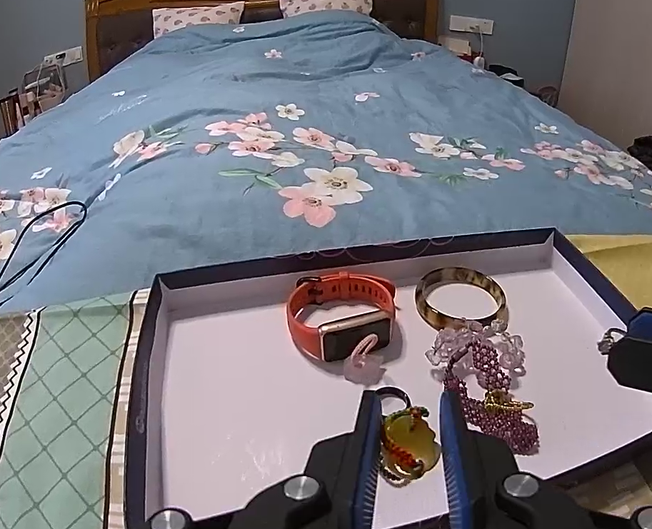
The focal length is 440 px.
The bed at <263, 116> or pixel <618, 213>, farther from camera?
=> the bed at <263, 116>
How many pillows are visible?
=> There are two pillows.
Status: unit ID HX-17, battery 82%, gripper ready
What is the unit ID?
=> HX-17
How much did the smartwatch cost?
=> Can't tell from the photo
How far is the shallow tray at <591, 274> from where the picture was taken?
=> about 10.7 inches
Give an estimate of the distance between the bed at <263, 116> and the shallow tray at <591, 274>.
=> about 26.4 inches
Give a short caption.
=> Jewelry and a watch in a tray by a bed
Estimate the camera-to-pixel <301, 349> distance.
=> about 10.2 inches
